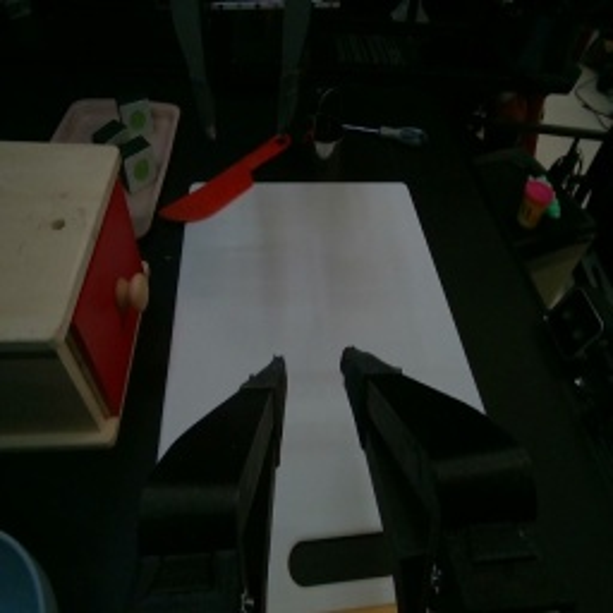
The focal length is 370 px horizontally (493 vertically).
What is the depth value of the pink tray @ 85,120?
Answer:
Around 0.502 m.
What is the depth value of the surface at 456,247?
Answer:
Around 0.434 m.
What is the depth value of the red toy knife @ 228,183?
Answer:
Around 0.456 m.
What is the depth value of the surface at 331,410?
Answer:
Around 0.315 m.
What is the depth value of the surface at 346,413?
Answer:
Around 0.314 m.
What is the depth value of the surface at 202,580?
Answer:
Around 0.067 m.
